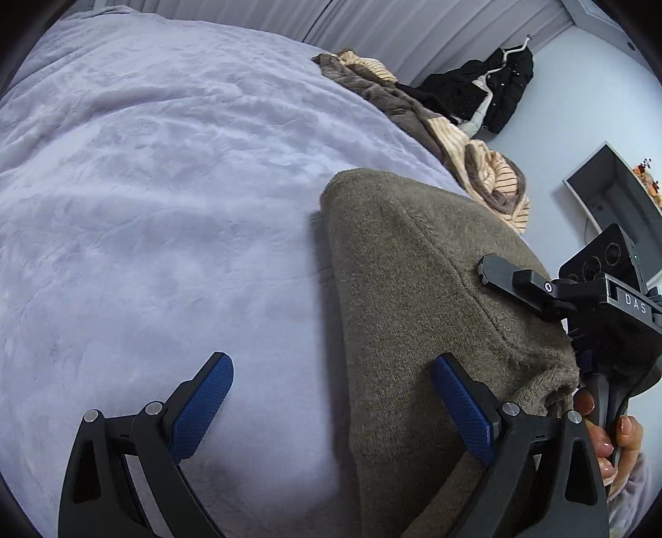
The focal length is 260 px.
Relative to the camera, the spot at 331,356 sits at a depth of 17.0 centimeters.
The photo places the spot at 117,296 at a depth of 11.6 centimeters.
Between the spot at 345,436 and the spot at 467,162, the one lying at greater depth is the spot at 467,162.
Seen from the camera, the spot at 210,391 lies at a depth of 9.2 centimeters.
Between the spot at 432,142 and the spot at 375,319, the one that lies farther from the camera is the spot at 432,142.
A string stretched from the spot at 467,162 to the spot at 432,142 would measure 9.3 centimeters.
